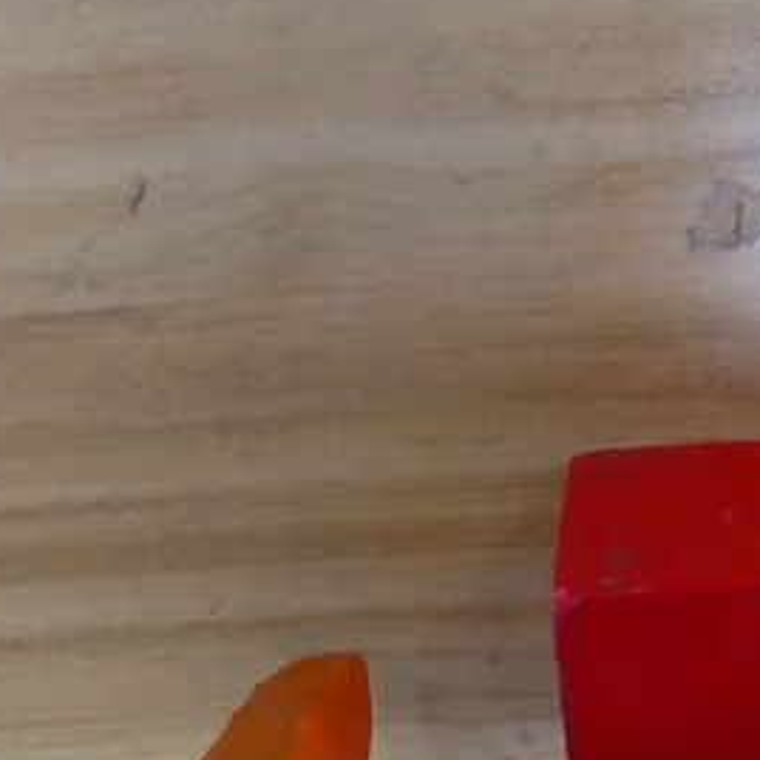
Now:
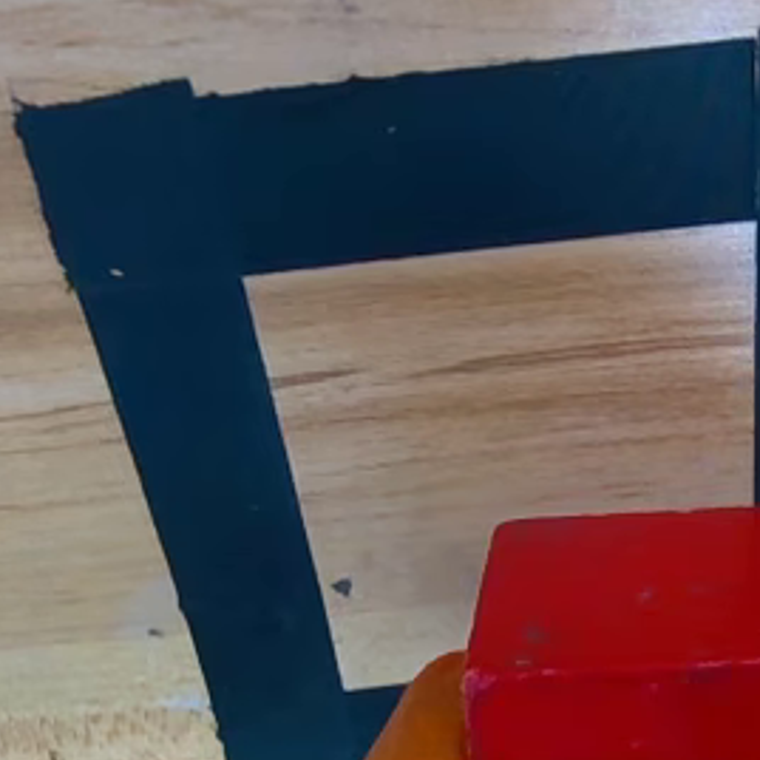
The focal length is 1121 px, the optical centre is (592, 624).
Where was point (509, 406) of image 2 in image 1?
out of view
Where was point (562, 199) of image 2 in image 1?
out of view
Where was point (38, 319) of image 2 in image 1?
out of view
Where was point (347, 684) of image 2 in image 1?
out of view
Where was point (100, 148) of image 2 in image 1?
out of view
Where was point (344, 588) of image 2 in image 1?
out of view
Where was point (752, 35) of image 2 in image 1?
out of view
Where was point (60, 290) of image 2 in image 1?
out of view
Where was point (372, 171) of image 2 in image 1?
out of view
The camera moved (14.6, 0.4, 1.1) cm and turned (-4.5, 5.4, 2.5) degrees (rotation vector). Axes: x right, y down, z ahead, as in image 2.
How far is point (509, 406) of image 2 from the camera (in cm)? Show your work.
In image 1: out of view, so can't triangulate
Estimated depth: about 14.5 cm
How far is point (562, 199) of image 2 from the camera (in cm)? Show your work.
In image 1: out of view, so can't triangulate
Estimated depth: about 13.1 cm
